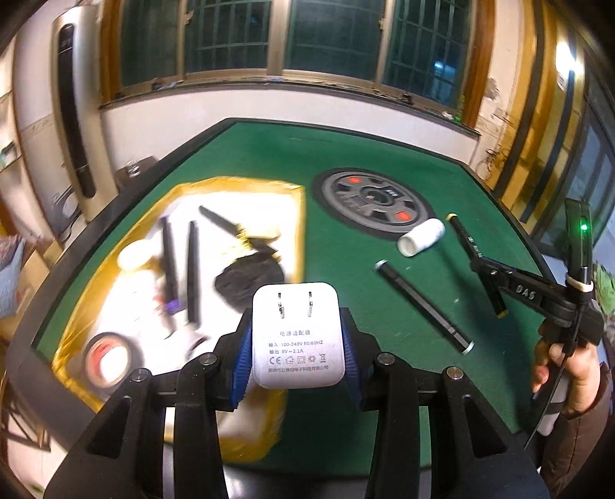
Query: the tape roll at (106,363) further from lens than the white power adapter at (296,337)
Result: yes
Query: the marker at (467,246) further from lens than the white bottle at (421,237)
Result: no
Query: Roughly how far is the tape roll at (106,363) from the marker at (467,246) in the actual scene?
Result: 39.0 centimetres
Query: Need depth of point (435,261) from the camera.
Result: 28.4 centimetres
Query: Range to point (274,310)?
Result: 10.2 centimetres
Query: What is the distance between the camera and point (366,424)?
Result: 14.2 centimetres
